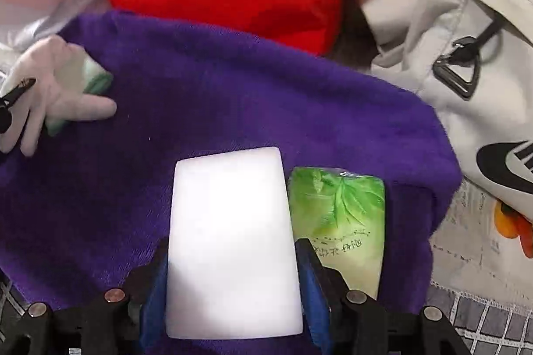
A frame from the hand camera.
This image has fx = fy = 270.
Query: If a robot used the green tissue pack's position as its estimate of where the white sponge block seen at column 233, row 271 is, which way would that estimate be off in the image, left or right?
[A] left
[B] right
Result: B
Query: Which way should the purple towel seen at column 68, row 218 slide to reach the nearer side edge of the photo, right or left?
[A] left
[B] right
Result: A
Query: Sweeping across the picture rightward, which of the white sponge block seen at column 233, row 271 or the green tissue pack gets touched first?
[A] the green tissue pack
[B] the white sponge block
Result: B
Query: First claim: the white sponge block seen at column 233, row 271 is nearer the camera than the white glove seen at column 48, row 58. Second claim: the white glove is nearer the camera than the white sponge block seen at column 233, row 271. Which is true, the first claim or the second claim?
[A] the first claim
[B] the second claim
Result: A
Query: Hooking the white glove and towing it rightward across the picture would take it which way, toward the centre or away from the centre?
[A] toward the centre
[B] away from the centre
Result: A
